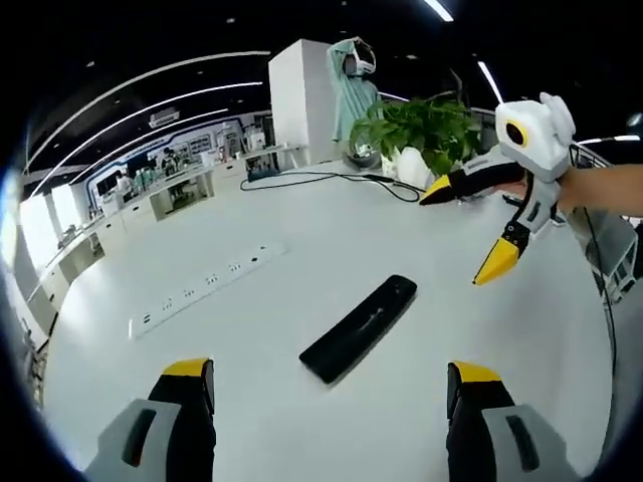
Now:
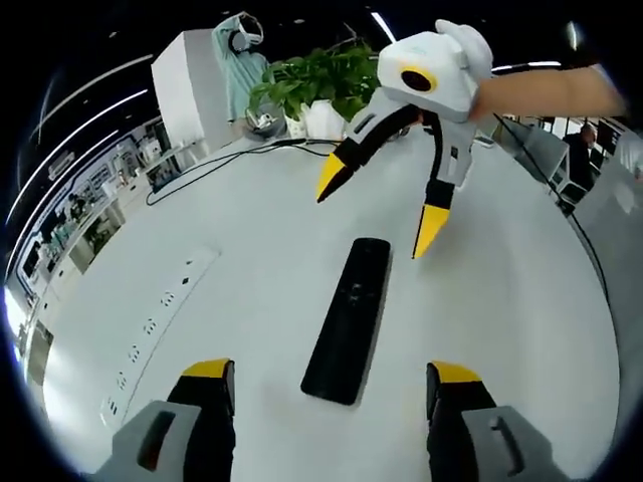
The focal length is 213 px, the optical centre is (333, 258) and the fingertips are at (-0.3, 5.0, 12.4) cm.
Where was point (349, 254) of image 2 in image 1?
[382, 283]
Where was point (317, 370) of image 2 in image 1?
[321, 350]
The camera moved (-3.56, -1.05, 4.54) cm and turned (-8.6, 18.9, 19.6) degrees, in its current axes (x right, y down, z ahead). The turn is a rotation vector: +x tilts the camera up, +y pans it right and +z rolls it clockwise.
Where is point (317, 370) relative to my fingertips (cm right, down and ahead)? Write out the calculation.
Match in image 1: (321, 350)
Lens distortion: too large to triangulate
Estimated depth ≈ 13.2 cm
Right of the camera ≈ -1.0 cm
Down from the camera ≈ 7.7 cm
Offset = (right, down, depth) - fingertips = (-1.0, 7.7, 13.2) - (-0.3, 5.0, 12.4) = (-0.7, 2.7, 0.8) cm
Would closing now pinch that exact spot? no
